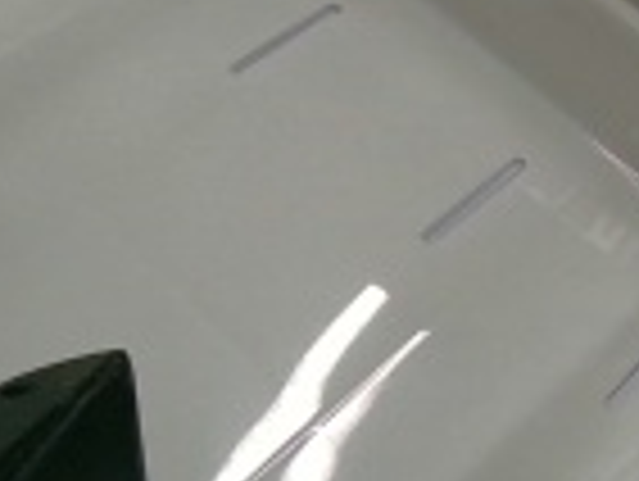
Between point [333, 97] and point [179, 342], the greater distance from the camera belongs to point [333, 97].
The distance from the camera to point [573, 419] is 20.4 cm.
In this photo, of point [514, 11] and point [505, 465], the one closer to the camera is point [505, 465].
The depth of point [392, 6] is 26.1 cm.
The depth of point [70, 283] is 21.8 cm.
